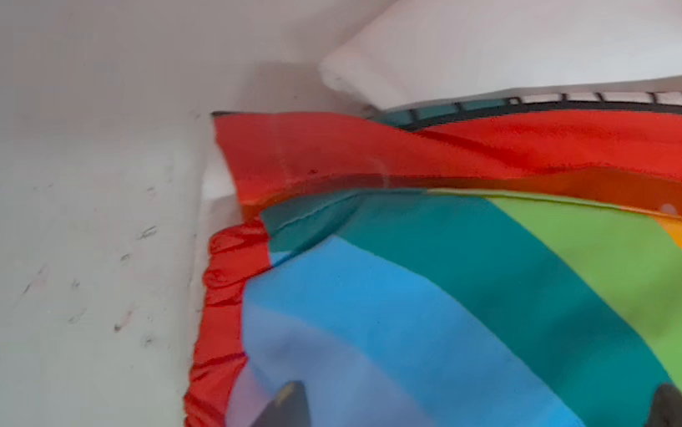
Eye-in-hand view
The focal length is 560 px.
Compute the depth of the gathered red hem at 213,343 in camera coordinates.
About 229 mm.

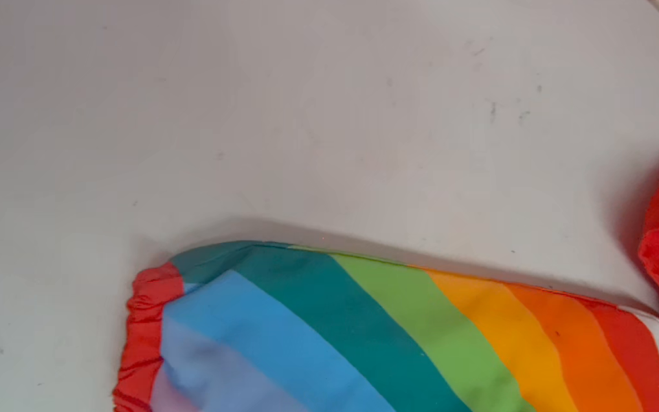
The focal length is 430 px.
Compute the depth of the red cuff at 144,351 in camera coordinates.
About 215 mm.

